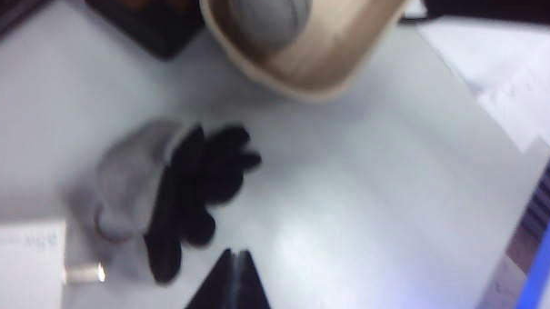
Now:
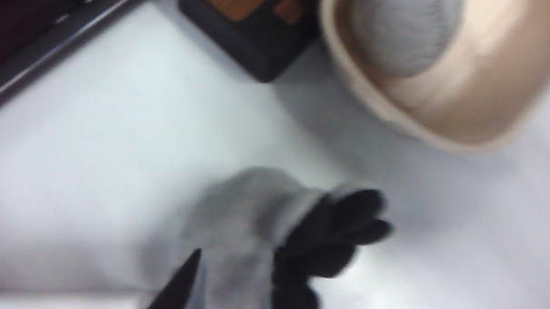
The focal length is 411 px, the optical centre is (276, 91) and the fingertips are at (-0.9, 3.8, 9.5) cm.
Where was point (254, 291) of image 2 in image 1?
[148, 195]
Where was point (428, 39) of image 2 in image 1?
[284, 19]
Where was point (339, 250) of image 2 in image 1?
[224, 177]
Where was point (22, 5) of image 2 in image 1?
out of view
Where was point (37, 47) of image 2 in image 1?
out of view
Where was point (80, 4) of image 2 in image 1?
out of view
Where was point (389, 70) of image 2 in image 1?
[260, 44]
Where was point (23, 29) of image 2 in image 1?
out of view
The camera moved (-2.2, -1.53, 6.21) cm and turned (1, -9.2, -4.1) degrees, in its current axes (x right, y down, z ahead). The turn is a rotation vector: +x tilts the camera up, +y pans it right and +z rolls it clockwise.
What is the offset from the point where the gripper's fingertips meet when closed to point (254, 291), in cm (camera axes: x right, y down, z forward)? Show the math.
In image 1: (148, 195)
Lens distortion: small
Without the rotation = (148, 195) rotated by (-1, 9.2, 4.1) degrees = (210, 192)
Shift in y = 192 − 291 = -99 px
Pixels from centre = 192 − 91 = 101 px
Depth = (focal length × move down − pixels from centre × move ahead) ÷ shift = (411 × (-1.53) − 101 × 6.21) ÷ (-99) = (-628.83 − 627.21) ÷ (-99) = -1256.04 ÷ (-99) = 12.7 cm
Right of the camera = (x − centre x) × depth ÷ focal length = (254 − 276) × 12.7 ÷ 411 = -0.7 cm
Down from the camera = (y − centre y) × depth ÷ focal length = (291 − 91) × 12.7 ÷ 411 = 6.2 cm
Offset = (right, down, depth) − fingertips = (-0.7, 6.2, 12.7) − (-0.9, 3.8, 9.5) = (0.2, 2.4, 3.2) cm
Would the fingertips close on that exact spot? no
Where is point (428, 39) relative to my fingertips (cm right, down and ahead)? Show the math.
In image 1: (284, 19)
Lens distortion: small
Without the rotation = (284, 19) rotated by (-1, 9.2, 4.1) degrees = (356, 28)
Shift in x = 356 − 428 = -72 px
Pixels from centre = 356 − 276 = 80 px
Depth = (focal length × move right − pixels from centre × move ahead) ÷ shift = (411 × (-2.2) − 80 × 6.21) ÷ (-72) = (-904.2 − 496.8) ÷ (-72) = -1401 ÷ (-72) = 19.5 cm
Right of the camera = (x − centre x) × depth ÷ focal length = (428 − 276) × 19.5 ÷ 411 = 7.2 cm
Down from the camera = (y − centre y) × depth ÷ focal length = (39 − 91) × 19.5 ÷ 411 = -2.5 cm
Offset = (right, down, depth) − fingertips = (7.2, -2.5, 19.5) − (-0.9, 3.8, 9.5) = (8.1, -6.3, 10.0) cm
Would the fingertips close on that exact spot? no
